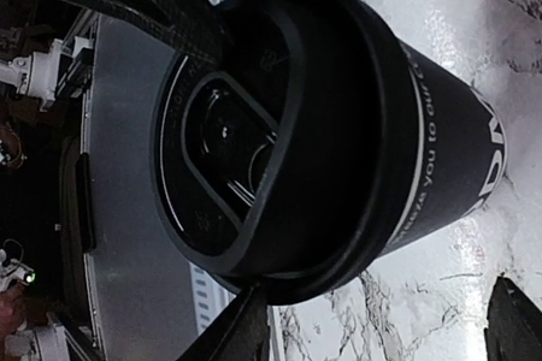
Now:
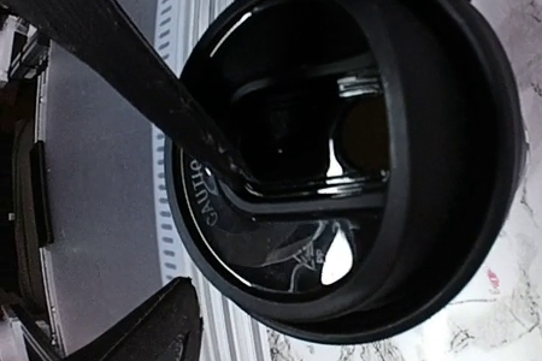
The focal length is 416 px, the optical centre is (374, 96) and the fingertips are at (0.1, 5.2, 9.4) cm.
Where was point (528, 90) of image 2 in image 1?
[504, 67]
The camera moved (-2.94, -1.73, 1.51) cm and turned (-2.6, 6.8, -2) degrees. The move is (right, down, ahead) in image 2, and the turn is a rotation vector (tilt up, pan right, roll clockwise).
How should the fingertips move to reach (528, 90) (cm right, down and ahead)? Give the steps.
In image 1: (504, 67)
Lens distortion: small
Corrected for the turn = (504, 67) rotated by (2.6, -6.8, 2) degrees = (453, 53)
Disparity in x = 453 - 528 = -75 px
Pixels from centre = 453 - 374 = 79 px
Depth = (focal length · move right - pixels from centre · move ahead) / disparity = (416 · (-2.94) - 79 · 1.51) / (-75) = (-1223.04 - 119.29) / (-75) = -1342.33 / (-75) = 17.9 cm
Right of the camera ≈ 6.9 cm
Down from the camera ≈ -0.2 cm
From the fingertips = (right, down, depth) - fingertips = (6.9, -0.2, 17.9) - (0.1, 5.2, 9.4) = (6.8, -5.4, 8.5) cm
Would closing now pinch that exact spot? no
